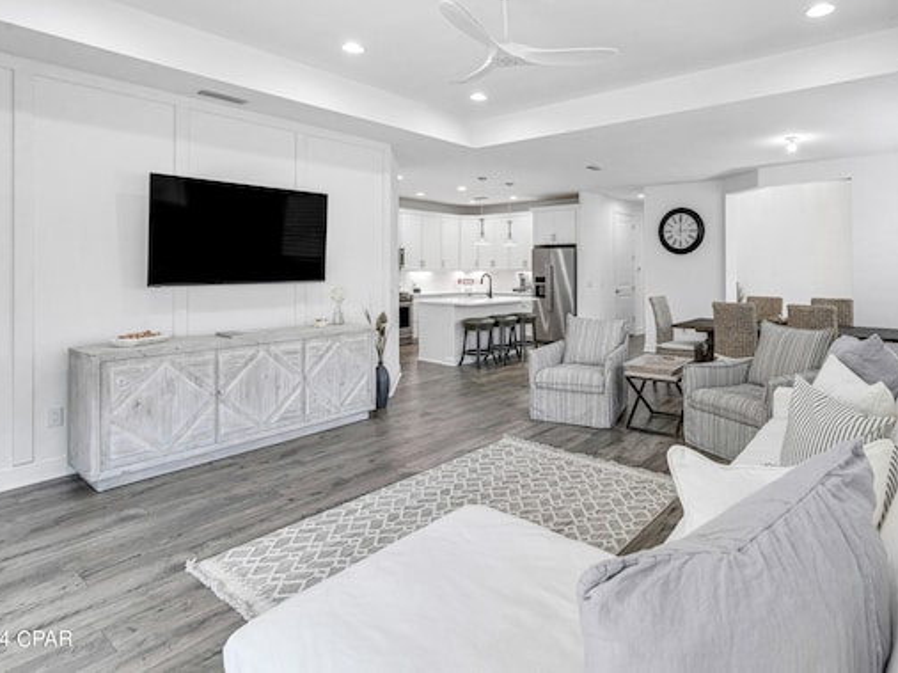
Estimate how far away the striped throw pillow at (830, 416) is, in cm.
184.4
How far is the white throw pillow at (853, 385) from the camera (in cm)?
213.5
